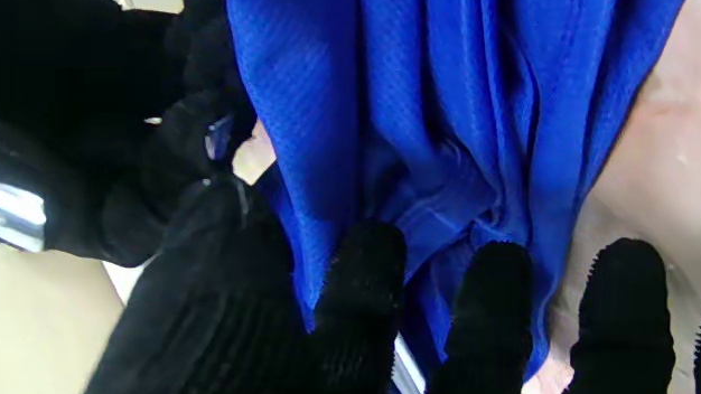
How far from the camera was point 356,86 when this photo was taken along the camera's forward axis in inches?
5.54

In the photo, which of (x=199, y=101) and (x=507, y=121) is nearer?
(x=507, y=121)

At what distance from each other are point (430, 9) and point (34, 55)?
11.9 cm

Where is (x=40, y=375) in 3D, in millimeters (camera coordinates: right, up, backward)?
(-247, -144, -496)

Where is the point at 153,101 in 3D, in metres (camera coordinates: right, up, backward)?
(-0.061, 0.029, -0.195)

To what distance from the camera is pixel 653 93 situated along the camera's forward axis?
121mm

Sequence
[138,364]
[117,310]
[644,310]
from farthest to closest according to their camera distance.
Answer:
[117,310] > [644,310] > [138,364]

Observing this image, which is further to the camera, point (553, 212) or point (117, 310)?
point (117, 310)

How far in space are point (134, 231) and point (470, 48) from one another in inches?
3.76

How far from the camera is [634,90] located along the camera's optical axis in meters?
0.120

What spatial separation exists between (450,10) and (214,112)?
0.220 feet

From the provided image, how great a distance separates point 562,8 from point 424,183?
0.052 meters

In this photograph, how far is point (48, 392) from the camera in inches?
19.20

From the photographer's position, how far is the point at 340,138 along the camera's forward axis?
0.141 metres

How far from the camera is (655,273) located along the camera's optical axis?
12.4cm

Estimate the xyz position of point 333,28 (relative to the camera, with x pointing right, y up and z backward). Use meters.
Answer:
(-0.003, 0.035, -0.131)

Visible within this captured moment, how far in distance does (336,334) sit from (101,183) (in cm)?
8.4

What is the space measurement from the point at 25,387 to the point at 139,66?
397mm

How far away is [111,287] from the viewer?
1.815 ft

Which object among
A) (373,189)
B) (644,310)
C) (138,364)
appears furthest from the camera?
(373,189)

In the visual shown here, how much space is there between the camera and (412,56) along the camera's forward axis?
13.6 cm

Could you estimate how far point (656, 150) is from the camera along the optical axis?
125 millimetres

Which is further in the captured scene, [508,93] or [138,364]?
[508,93]
